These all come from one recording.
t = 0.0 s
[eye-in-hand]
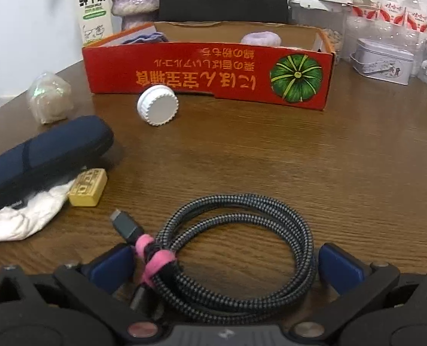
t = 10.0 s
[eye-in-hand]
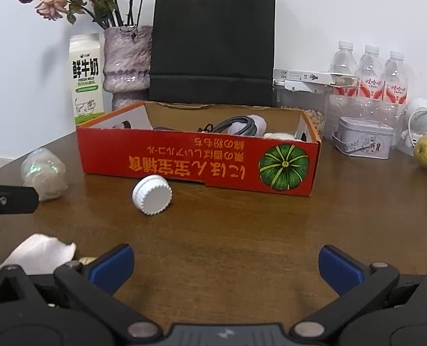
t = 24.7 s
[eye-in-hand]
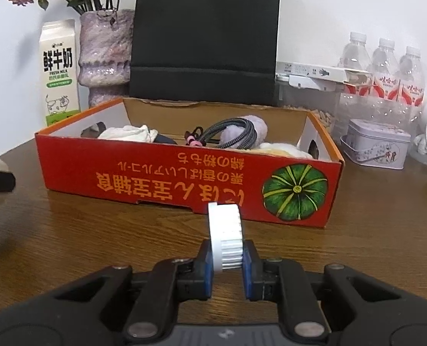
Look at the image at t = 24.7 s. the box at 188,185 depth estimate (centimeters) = 26.3
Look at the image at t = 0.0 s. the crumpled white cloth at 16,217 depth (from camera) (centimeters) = 16.4
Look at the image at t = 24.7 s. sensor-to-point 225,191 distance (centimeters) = 26.0
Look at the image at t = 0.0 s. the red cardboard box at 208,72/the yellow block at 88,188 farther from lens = red cardboard box
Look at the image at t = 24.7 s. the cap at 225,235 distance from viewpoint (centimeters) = 12.8
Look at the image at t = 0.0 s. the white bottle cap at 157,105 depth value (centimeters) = 26.8
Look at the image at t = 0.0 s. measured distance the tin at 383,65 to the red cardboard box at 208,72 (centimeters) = 33.0
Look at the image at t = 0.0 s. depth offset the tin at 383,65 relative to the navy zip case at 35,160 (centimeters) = 23.4
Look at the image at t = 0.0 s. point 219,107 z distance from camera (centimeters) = 31.8
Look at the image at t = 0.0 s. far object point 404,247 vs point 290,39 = point 290,39
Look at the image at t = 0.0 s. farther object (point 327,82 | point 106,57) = point 106,57
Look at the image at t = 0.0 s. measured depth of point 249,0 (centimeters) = 44.7
